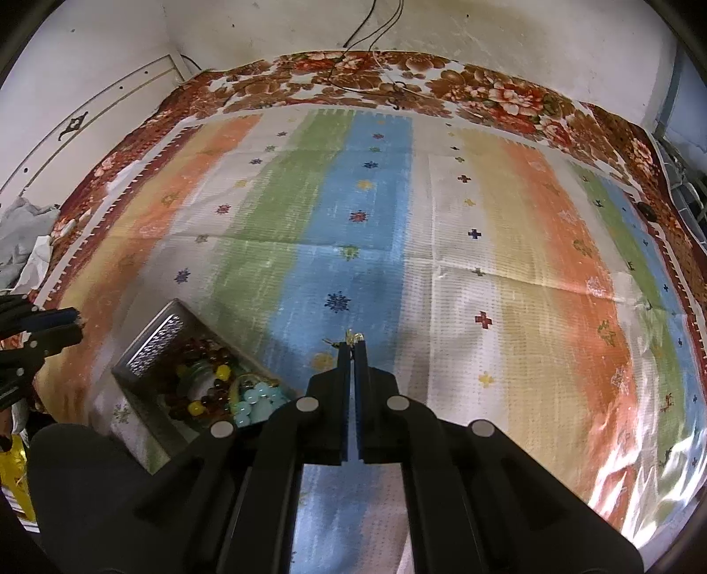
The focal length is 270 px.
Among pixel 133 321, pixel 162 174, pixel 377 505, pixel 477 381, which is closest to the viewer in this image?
pixel 377 505

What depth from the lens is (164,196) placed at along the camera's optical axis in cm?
37.5

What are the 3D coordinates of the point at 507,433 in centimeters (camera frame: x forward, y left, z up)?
(17.9, -13.2, -12.6)

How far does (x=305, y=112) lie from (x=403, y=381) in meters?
0.581

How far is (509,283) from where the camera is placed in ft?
0.866

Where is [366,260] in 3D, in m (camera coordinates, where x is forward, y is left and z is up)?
(0.282, -0.014, 0.026)

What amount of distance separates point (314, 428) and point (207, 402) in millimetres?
165

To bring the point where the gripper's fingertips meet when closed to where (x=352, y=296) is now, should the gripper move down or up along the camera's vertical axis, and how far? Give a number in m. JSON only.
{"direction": "up", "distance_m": 0.027}

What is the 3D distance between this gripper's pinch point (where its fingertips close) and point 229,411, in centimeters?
13.3

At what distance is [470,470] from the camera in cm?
5.4

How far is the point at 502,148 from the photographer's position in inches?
17.32

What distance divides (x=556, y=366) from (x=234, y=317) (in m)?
0.329

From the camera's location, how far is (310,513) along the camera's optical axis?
146mm

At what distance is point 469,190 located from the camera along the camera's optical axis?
1.146ft

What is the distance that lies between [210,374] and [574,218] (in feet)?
1.793

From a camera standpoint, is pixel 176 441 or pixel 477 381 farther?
pixel 477 381

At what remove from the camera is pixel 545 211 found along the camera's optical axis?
0.334m

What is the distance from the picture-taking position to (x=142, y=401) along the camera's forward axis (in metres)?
0.164

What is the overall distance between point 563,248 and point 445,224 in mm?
182

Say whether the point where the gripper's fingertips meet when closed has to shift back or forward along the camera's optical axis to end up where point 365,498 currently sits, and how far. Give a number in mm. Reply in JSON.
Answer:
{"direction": "forward", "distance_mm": 25}

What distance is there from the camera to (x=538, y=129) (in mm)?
528

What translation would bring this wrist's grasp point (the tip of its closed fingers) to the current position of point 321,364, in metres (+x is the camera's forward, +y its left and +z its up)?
(0.095, 0.028, -0.031)

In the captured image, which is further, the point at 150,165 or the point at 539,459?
the point at 150,165

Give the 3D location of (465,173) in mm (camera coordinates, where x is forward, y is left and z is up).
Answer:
(374, -175, 176)

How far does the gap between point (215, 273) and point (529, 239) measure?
15.35 inches

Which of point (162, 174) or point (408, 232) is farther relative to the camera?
point (162, 174)

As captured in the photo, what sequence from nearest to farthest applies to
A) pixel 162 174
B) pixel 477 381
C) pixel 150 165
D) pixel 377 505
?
pixel 377 505 → pixel 477 381 → pixel 162 174 → pixel 150 165
